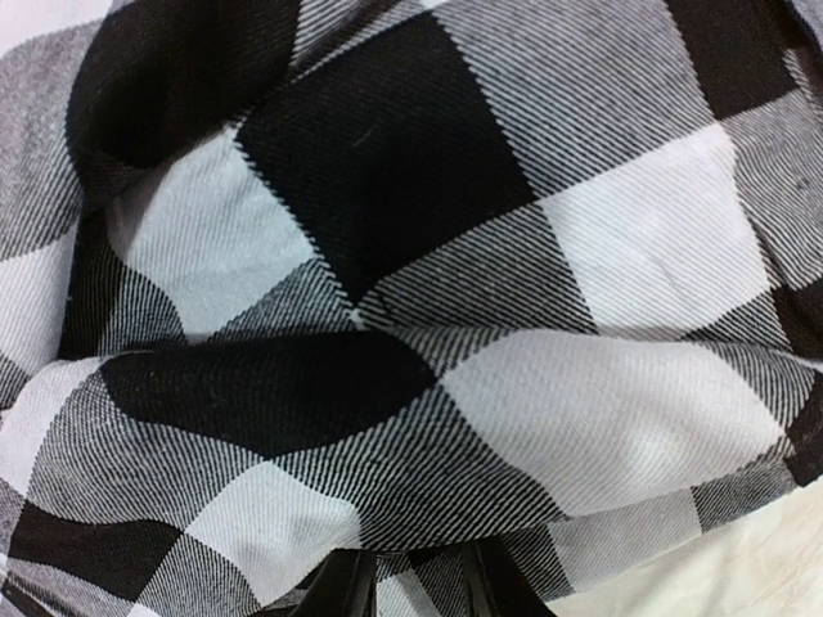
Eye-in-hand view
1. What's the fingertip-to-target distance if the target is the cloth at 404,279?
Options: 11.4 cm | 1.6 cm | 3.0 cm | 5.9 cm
5.9 cm
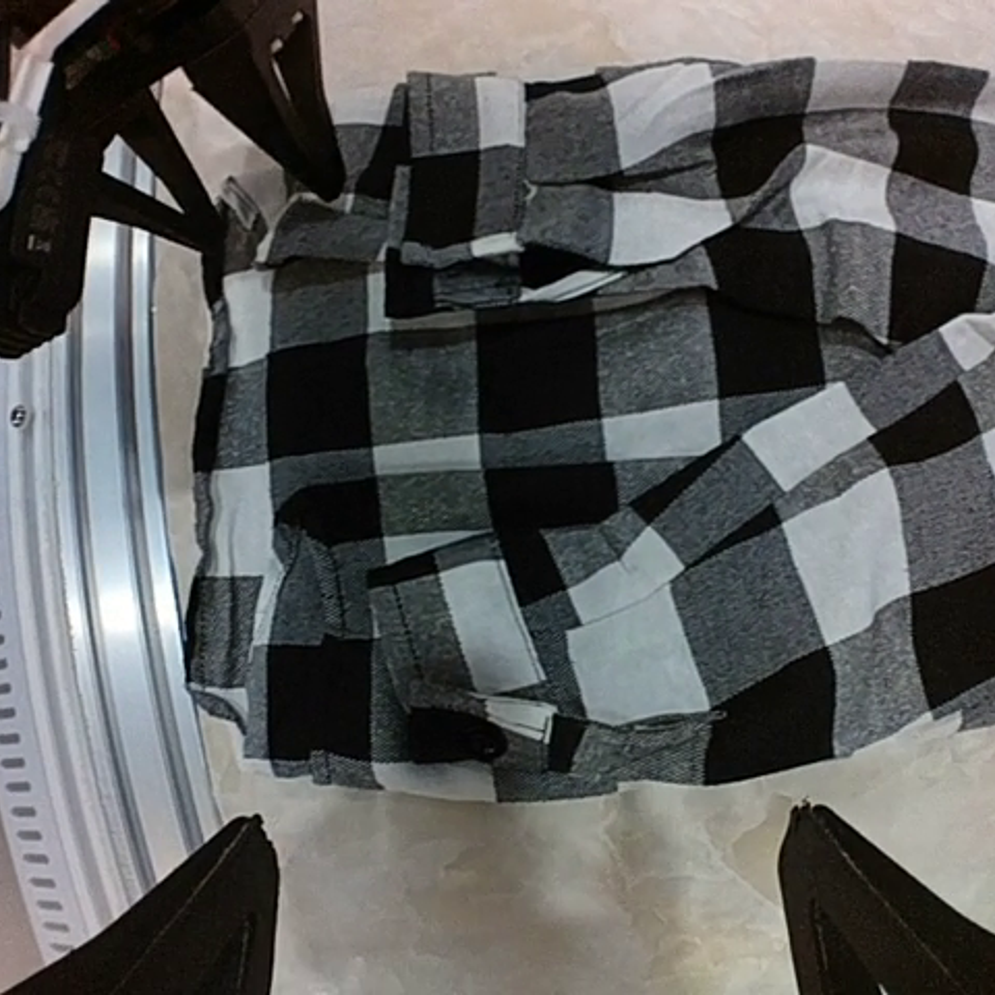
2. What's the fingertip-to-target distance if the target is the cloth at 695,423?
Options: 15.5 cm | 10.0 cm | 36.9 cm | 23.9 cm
15.5 cm
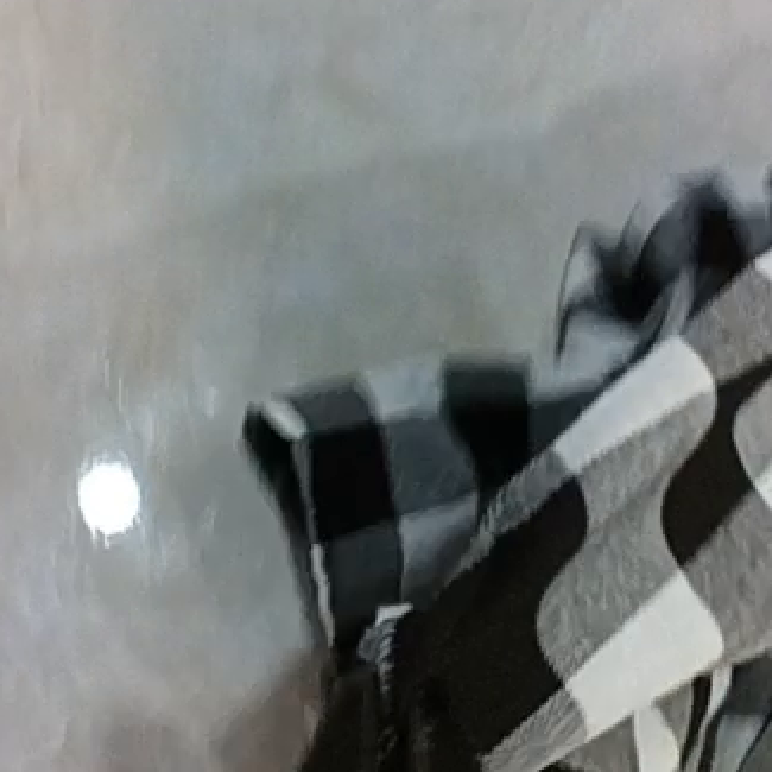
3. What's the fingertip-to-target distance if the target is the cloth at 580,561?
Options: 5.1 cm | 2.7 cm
5.1 cm
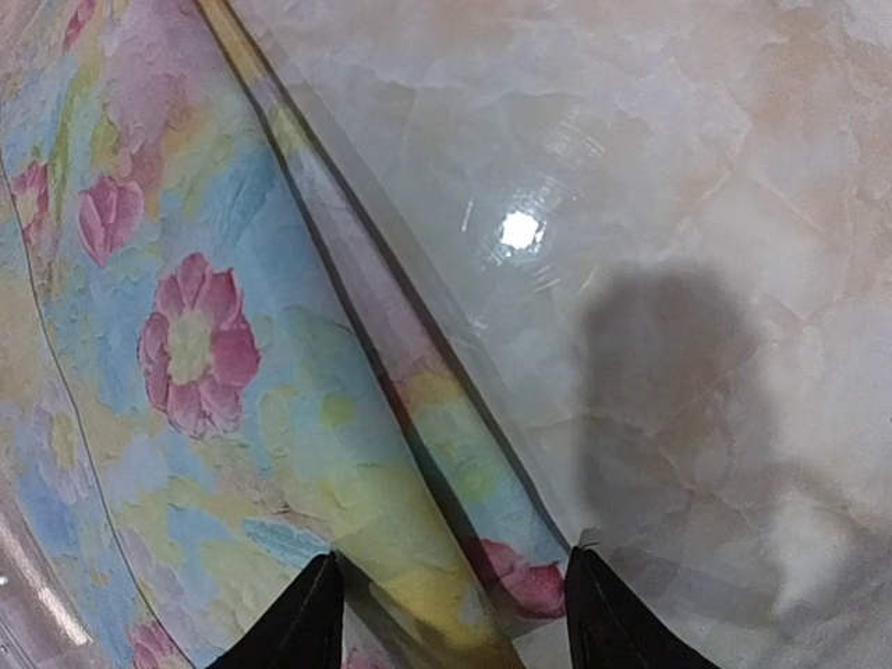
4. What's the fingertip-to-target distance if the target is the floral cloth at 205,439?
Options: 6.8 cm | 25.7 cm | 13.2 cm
6.8 cm
